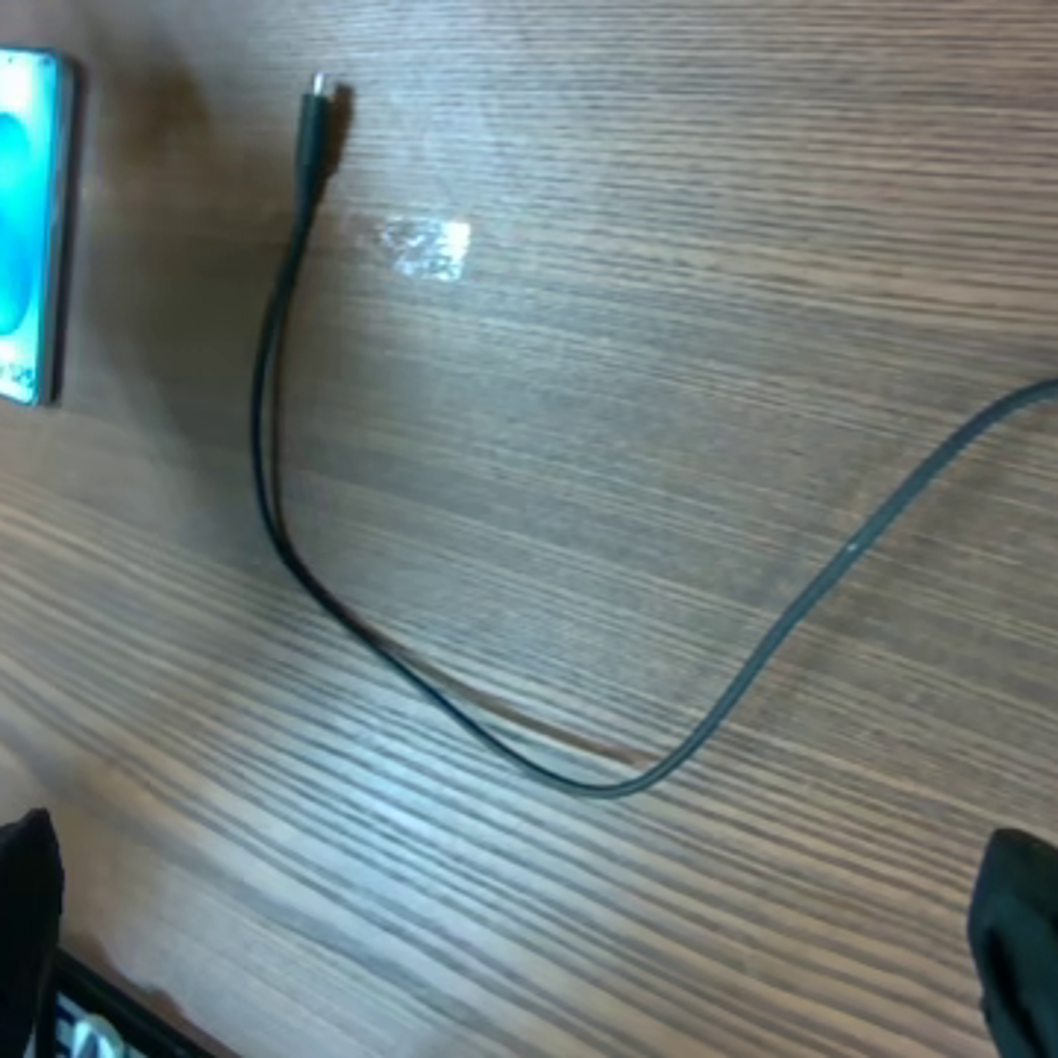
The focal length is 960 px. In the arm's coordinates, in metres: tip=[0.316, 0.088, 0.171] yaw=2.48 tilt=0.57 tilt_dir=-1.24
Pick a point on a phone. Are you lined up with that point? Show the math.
Phone: pixel (19, 83)
Where the gripper would land: (847, 582)
Error right in the picture ≈ -0.333 m
Error up in the picture ≈ 0.177 m
Picture right, in the arm's axes = (cos(yaw), sin(yaw)) = (cos(2.48), sin(2.48)) = (-0.789, 0.614)
Picture up, in the arm's axes = (-sin(yaw), cos(yaw)) = (-0.614, -0.789)
Move = error right × picture right + error up × picture up = -0.333 × (-0.789, 0.614) + 0.177 × (-0.614, -0.789) = (0.154, -0.344) m
Goal = tip + move = (0.316, 0.088) + (0.154, -0.344) = (0.470, -0.256) m
Length of the move = √(0.154² + (-0.344)²) = 0.377 m
Lined up (within 0.02 m)? 0.377 ≥ 0.02, so no
